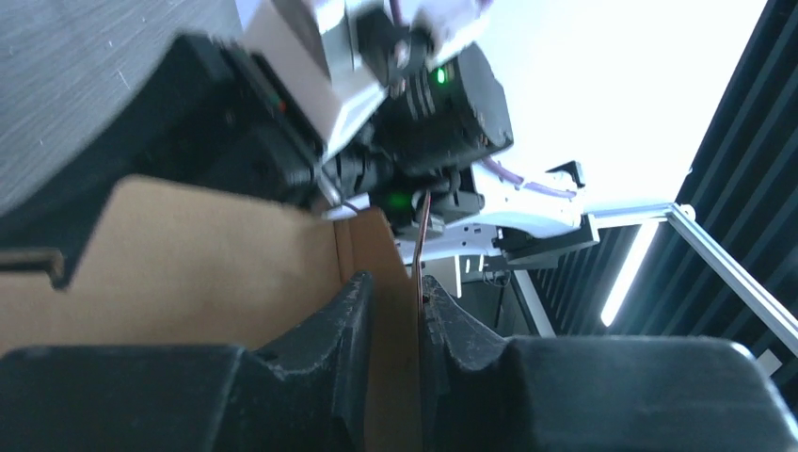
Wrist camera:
Input: What's the depth to the cardboard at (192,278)?
Output: ~11.3 centimeters
Input: how much to nudge the hand left or right for the cardboard
Output: left: 5.5 centimeters
